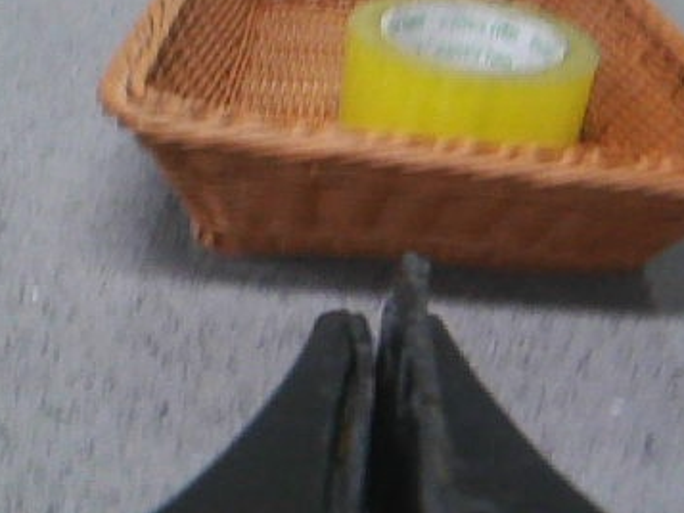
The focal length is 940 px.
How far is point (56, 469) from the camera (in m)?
0.250
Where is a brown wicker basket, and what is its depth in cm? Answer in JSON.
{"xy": [223, 79], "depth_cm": 43.8}
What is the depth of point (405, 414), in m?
0.097
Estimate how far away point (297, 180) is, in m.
0.307
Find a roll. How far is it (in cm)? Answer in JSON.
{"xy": [504, 50], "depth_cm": 44.1}
